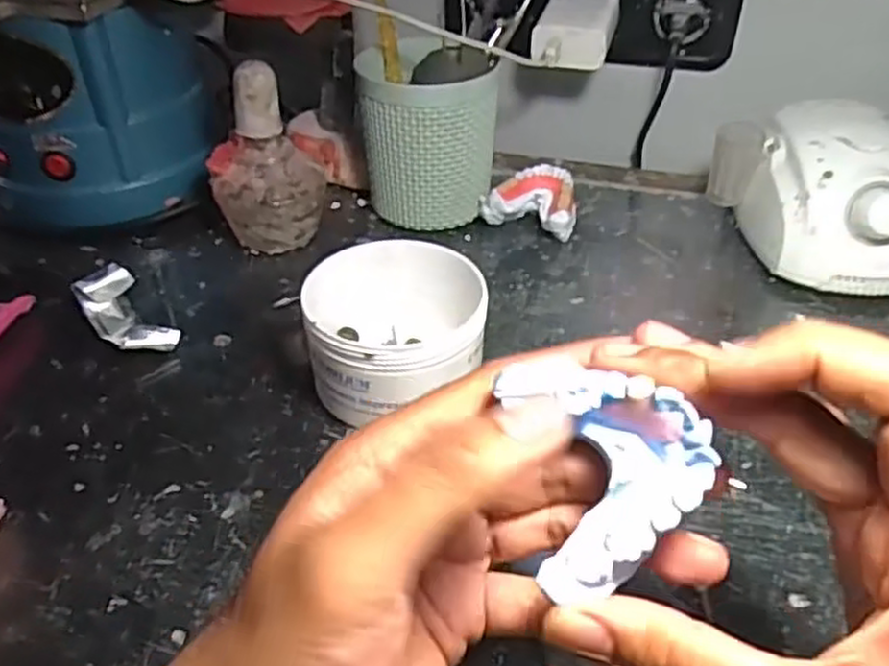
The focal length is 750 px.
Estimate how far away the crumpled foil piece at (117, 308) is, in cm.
43.7
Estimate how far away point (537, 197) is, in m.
0.522
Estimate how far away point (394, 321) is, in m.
0.364
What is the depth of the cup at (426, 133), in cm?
52.6
